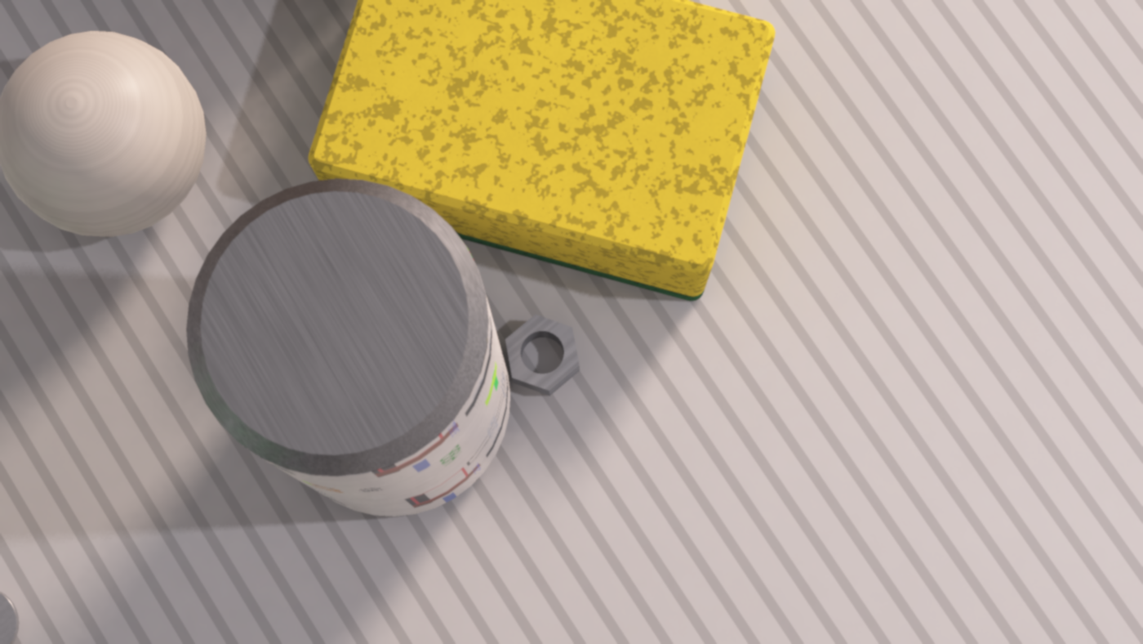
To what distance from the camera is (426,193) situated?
0.458 meters

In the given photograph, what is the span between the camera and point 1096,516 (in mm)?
480

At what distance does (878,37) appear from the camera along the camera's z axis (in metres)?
0.507

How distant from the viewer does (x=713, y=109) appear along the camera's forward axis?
1.514 ft

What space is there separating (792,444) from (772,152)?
0.284 feet

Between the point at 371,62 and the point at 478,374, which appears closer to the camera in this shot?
the point at 478,374

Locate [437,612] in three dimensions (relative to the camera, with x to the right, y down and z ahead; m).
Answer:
(-0.038, 0.081, 0.476)

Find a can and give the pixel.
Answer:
(352, 346)

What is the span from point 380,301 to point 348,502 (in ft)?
0.295

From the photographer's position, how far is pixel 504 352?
49.0 centimetres

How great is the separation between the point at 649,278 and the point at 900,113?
9.4 centimetres

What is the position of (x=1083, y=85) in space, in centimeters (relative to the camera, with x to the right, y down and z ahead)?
(15.2, -7.0, 50.4)

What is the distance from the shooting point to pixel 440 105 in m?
0.462

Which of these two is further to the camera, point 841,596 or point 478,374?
point 841,596

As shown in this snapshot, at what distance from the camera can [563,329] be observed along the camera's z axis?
480 mm

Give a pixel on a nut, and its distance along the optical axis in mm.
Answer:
(538, 331), 481 mm

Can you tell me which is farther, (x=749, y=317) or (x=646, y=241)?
(x=749, y=317)

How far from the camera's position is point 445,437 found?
1.236ft

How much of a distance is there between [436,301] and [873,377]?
168 mm
